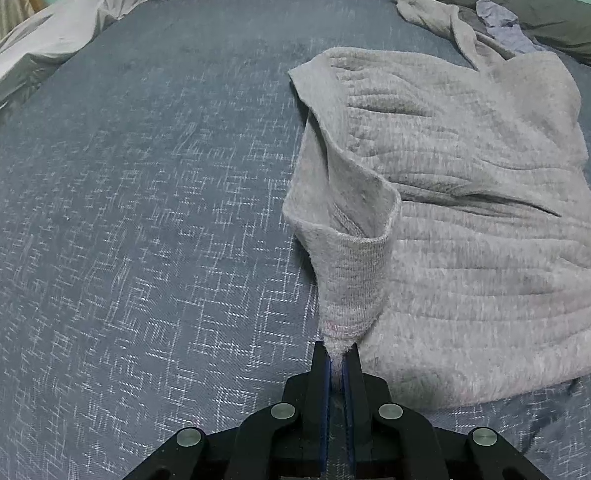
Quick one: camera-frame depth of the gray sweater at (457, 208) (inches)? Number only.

7.5

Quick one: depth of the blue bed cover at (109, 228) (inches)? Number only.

8.5

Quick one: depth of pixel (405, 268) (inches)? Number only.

6.5

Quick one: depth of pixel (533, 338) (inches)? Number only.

5.4

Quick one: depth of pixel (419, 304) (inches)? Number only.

6.0

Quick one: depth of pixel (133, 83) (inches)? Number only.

13.7

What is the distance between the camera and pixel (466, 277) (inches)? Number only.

6.4

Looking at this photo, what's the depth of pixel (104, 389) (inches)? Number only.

6.0

